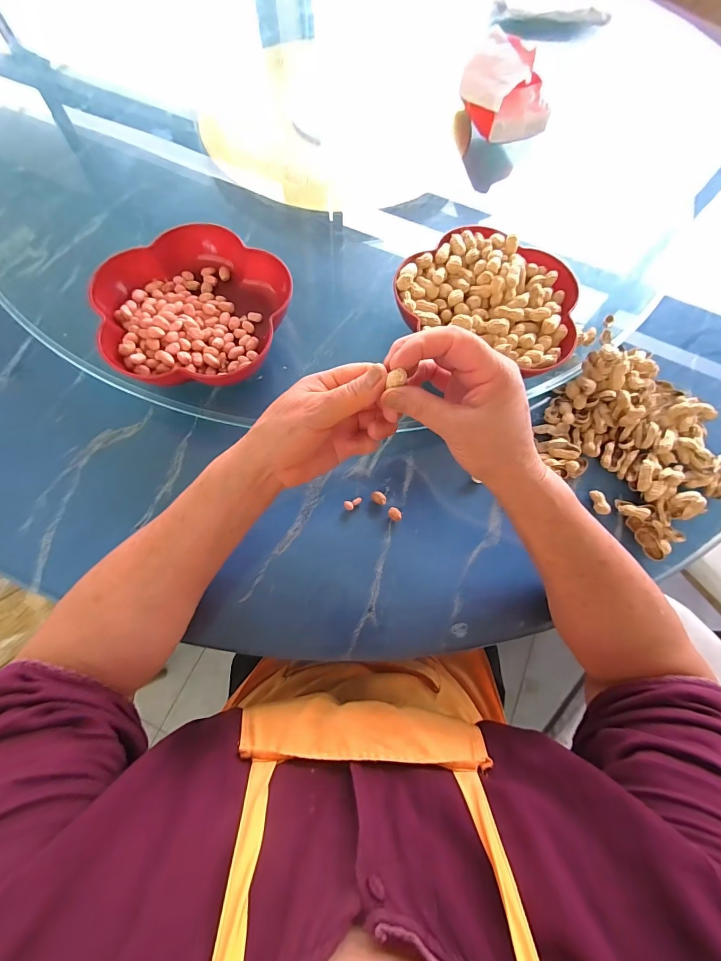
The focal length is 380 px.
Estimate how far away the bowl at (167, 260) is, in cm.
35.7
